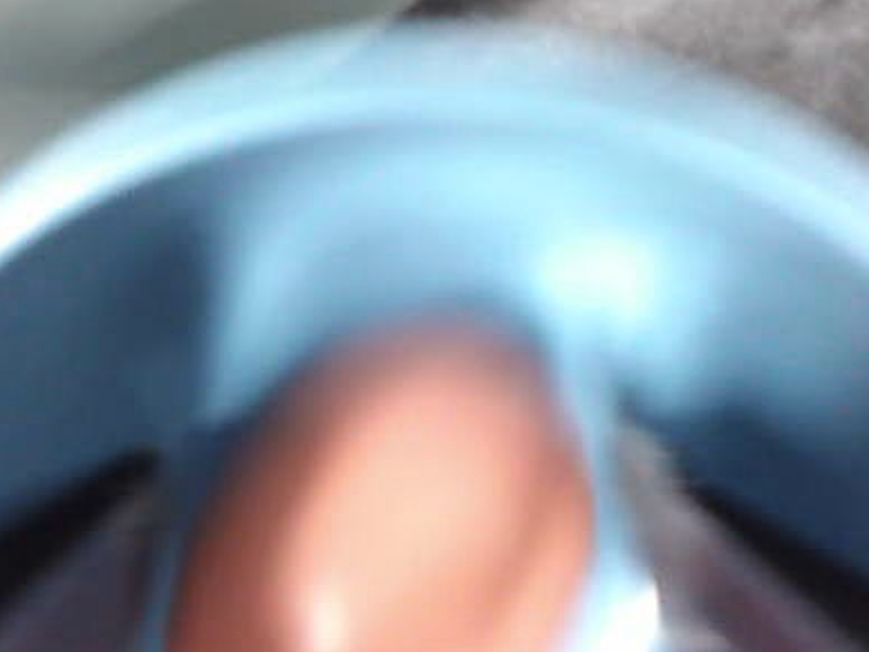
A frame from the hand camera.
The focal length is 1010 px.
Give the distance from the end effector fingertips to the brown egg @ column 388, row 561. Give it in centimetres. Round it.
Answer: 3 cm
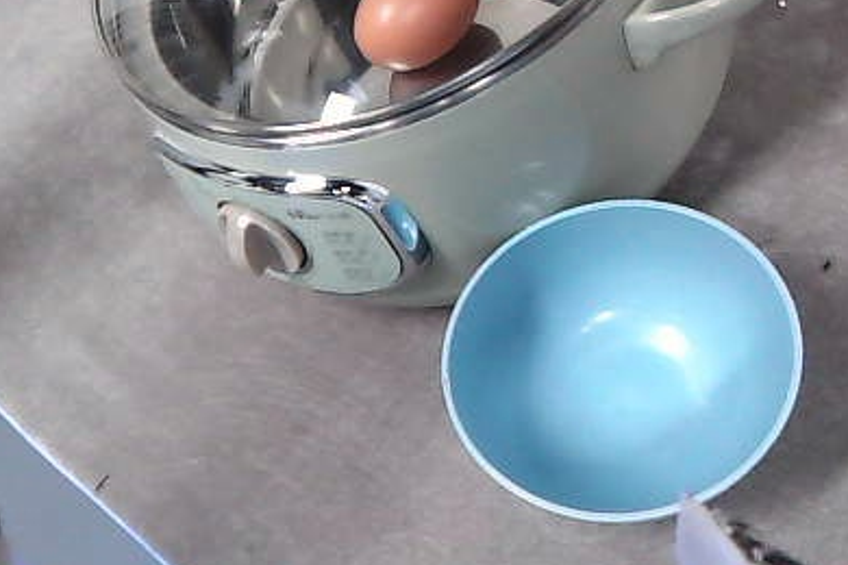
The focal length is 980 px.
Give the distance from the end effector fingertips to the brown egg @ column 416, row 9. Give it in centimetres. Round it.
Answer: 32 cm
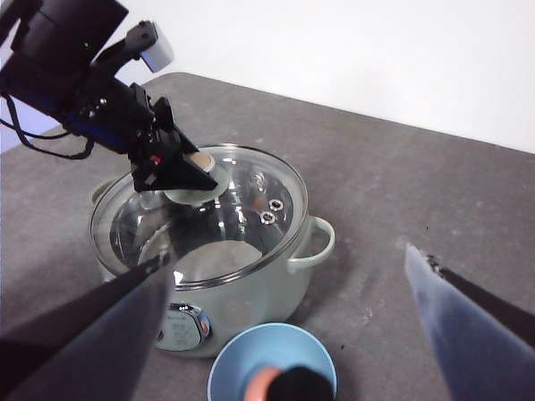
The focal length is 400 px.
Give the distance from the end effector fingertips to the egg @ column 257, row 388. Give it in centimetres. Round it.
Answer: 33 cm
